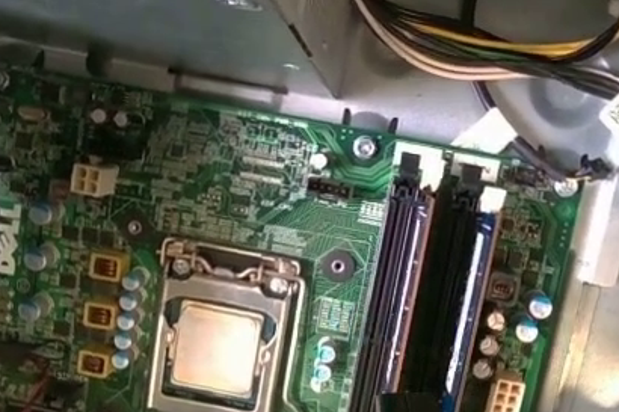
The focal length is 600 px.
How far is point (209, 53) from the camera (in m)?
0.148
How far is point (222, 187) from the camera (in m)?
0.213
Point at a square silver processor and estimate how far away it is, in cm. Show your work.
Position in the image: (215, 347)
Opposite edges: (172, 342), (257, 357)
Size in the image = √((257 - 172)² + (357 - 342)²) = 86 px
True size ≈ 3.1 cm
Depth = focal length × true size / size in the image = 600 × 3.1 / 86 = 21.6 cm
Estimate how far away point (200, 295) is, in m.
0.213
